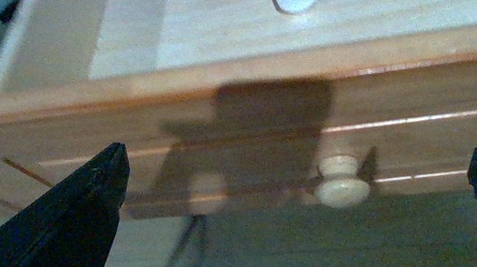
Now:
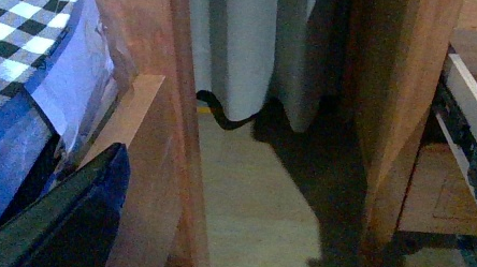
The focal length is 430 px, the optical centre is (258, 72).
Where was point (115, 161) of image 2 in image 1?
on the gripper
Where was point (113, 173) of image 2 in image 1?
on the gripper
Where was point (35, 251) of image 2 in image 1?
on the gripper
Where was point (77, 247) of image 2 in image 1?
on the gripper
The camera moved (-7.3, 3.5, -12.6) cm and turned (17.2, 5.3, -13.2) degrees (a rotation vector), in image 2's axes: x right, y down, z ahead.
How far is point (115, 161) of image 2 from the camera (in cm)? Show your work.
In image 1: it moves with the camera, so can't triangulate
Depth by eye ≈ 9.4 cm
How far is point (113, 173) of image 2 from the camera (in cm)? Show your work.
In image 1: it moves with the camera, so can't triangulate
Depth by eye ≈ 9.2 cm
